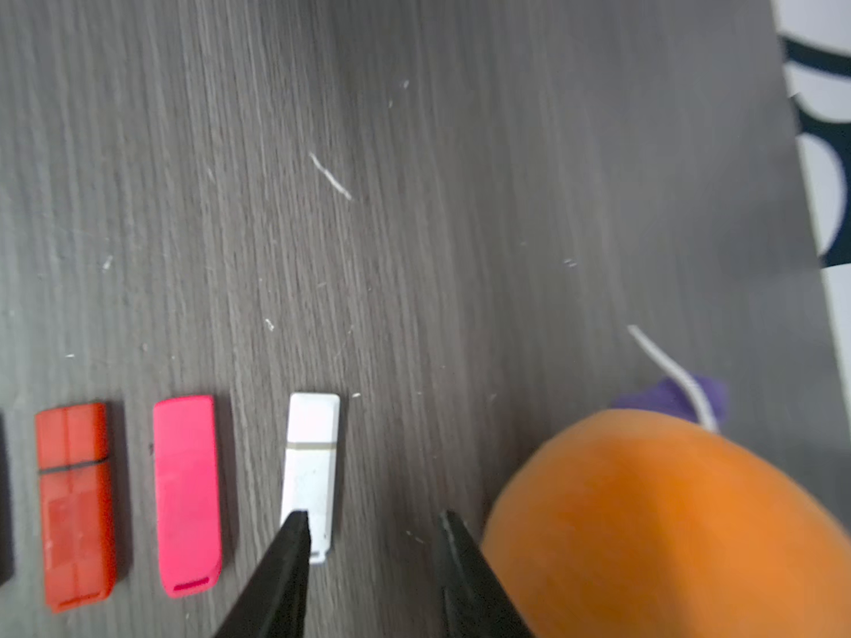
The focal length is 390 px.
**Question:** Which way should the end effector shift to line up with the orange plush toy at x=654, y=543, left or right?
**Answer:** right

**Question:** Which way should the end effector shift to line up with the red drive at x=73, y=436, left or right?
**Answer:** left

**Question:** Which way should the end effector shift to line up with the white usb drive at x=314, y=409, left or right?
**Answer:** left

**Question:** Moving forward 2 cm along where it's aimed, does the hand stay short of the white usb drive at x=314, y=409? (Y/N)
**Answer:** Y

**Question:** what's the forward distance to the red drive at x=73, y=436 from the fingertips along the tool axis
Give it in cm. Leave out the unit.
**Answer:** 2.5

